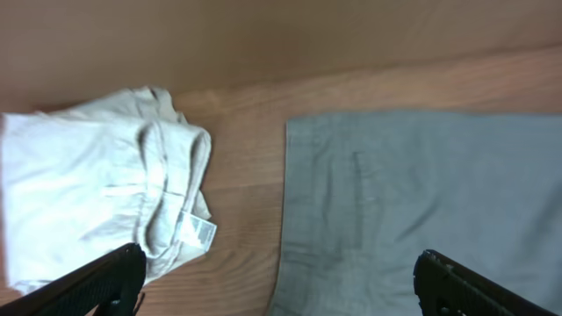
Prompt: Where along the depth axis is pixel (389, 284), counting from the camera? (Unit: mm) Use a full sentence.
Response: Pixel (389, 284) appears at a camera distance of 367 millimetres.

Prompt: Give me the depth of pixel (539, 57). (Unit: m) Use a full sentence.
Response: Pixel (539, 57) has a depth from the camera of 0.417 metres.

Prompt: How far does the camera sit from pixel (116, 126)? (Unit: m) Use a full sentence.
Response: From where the picture was taken, pixel (116, 126) is about 0.363 metres away.

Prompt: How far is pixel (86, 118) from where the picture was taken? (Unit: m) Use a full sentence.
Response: Along the camera's viewing axis, pixel (86, 118) is 0.370 metres out.

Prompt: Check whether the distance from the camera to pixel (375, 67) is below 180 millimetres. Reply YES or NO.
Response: NO

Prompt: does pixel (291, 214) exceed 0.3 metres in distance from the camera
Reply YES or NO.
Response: YES

